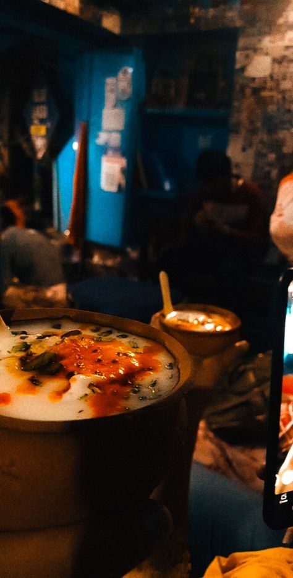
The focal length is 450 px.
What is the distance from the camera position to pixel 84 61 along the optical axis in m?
3.32

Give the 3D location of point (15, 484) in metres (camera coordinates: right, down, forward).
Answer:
(-0.14, 0.21, 0.49)

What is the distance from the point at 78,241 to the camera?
3.30m

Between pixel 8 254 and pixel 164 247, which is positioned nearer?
pixel 8 254

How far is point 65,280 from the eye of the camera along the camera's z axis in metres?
1.82

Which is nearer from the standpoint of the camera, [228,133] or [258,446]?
[258,446]

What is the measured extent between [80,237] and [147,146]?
1.58 m

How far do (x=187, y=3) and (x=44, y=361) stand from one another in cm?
394

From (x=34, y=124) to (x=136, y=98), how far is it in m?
1.30

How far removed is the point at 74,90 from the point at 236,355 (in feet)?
9.74

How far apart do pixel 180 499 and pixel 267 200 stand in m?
3.04

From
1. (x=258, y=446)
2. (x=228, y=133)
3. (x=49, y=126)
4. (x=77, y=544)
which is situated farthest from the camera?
(x=228, y=133)

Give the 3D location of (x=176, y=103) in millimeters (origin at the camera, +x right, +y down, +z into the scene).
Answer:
(280, -1734, 4230)

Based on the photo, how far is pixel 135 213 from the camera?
4.52 metres

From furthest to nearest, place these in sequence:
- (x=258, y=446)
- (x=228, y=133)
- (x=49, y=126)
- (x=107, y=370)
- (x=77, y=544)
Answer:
1. (x=228, y=133)
2. (x=49, y=126)
3. (x=258, y=446)
4. (x=107, y=370)
5. (x=77, y=544)

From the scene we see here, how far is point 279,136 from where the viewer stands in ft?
11.6

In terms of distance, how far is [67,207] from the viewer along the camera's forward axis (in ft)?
9.20

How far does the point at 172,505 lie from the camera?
35.0 inches

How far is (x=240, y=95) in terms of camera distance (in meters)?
3.77

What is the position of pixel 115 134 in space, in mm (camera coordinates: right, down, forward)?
(-293, -1449, 4258)

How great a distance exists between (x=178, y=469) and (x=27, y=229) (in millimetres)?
1763

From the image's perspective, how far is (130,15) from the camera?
3604mm

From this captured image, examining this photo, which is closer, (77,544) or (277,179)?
(77,544)
